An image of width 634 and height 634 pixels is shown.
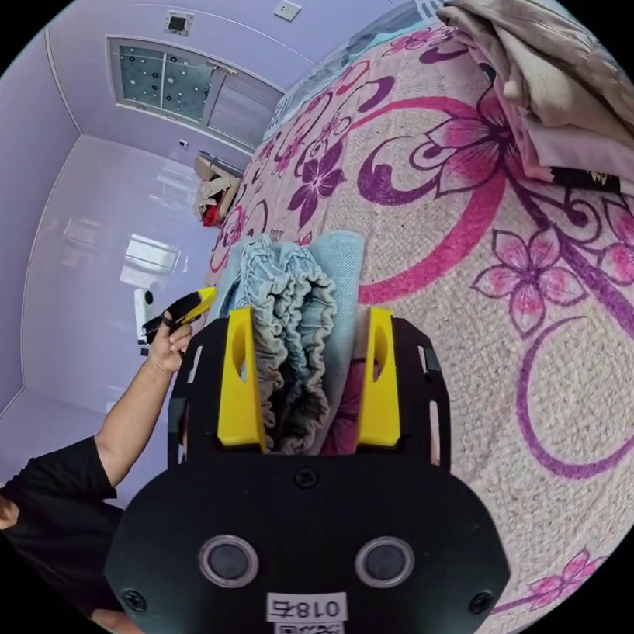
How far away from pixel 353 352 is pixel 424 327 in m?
0.060

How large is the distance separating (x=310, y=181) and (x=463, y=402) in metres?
0.320

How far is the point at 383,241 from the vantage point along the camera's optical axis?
6.39 inches

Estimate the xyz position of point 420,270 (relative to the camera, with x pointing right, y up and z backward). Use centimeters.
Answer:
(6.8, 3.0, -13.3)

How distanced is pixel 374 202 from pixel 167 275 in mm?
2440

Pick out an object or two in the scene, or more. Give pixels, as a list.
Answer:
- jeans (290, 303)

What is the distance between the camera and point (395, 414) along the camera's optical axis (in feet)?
0.221

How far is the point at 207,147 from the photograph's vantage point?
4.658ft

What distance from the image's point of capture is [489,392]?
8.4cm

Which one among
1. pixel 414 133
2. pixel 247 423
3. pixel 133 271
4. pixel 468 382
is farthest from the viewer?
pixel 133 271

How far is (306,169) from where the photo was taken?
0.303 m

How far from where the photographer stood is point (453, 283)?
0.370 ft

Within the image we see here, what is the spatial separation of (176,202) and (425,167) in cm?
257.8

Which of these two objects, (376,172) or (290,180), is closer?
(376,172)

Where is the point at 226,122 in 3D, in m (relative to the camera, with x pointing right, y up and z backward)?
(-0.668, 1.436, -1.146)

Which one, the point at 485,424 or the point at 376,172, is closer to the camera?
the point at 485,424

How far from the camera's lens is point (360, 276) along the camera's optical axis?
6.90 inches

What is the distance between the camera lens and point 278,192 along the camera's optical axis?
15.00 inches
